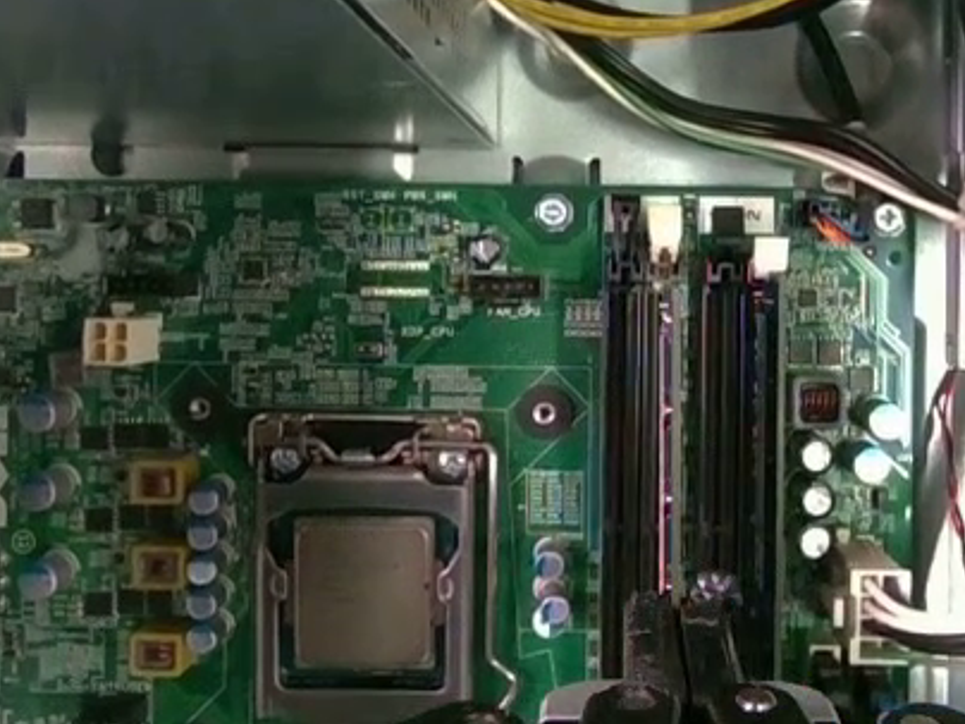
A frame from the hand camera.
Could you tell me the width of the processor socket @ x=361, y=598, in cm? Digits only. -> 3.0
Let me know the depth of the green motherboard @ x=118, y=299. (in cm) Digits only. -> 20.5
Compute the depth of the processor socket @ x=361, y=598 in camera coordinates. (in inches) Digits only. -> 7.9
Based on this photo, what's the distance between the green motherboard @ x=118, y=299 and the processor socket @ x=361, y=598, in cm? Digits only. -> 8.4
